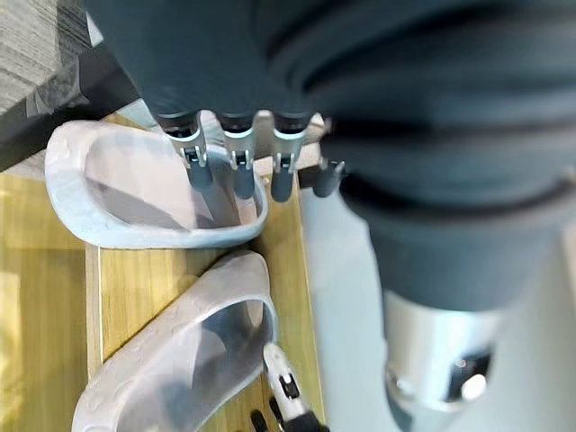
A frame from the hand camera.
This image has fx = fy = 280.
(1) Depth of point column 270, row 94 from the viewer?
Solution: approximately 7.7 centimeters
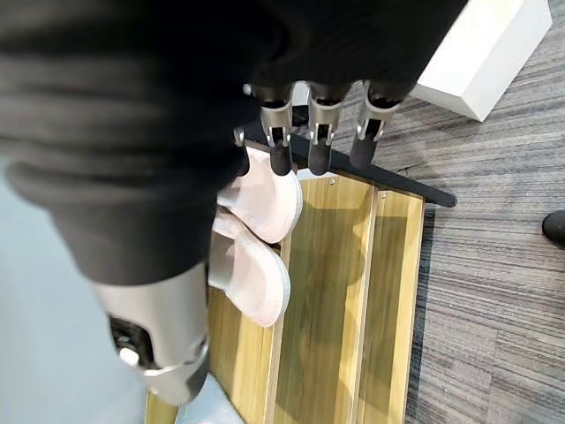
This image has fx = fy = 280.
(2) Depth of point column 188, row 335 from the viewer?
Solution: approximately 7.4 centimeters
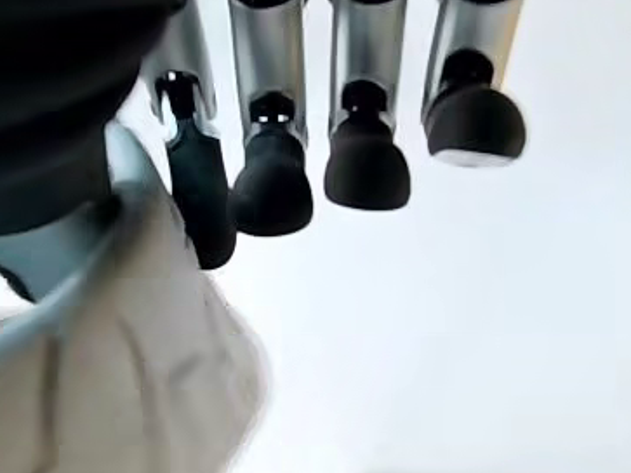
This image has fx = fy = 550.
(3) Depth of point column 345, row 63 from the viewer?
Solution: approximately 15.4 centimeters
